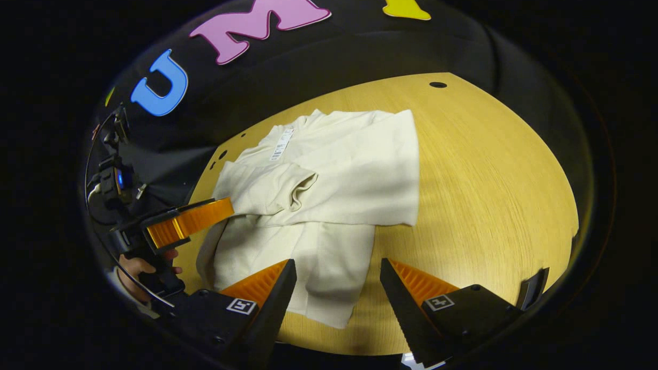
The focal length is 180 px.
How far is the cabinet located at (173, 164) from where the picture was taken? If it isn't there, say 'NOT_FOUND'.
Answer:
NOT_FOUND
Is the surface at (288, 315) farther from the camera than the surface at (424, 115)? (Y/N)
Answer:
N
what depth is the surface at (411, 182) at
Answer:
roughly 0.200 m
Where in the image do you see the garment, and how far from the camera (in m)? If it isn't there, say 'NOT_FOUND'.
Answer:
(333, 196), 0.240 m
